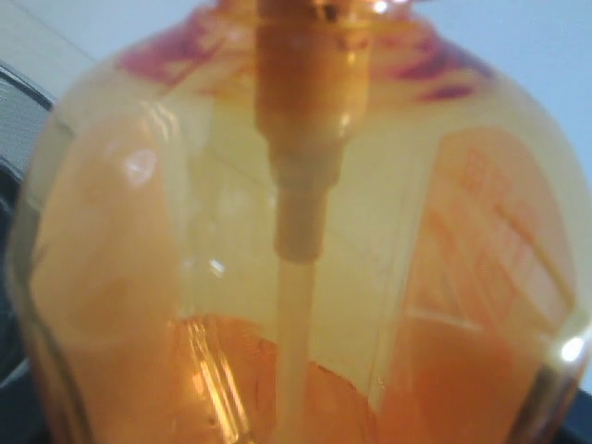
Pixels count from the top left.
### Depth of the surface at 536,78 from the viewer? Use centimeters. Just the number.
39.6

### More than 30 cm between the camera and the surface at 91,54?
Yes

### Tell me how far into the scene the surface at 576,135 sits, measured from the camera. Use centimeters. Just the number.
40.6

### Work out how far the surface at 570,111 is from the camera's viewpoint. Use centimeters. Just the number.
40.0

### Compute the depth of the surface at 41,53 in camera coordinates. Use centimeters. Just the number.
41.0

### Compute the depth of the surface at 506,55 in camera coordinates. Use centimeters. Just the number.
39.4

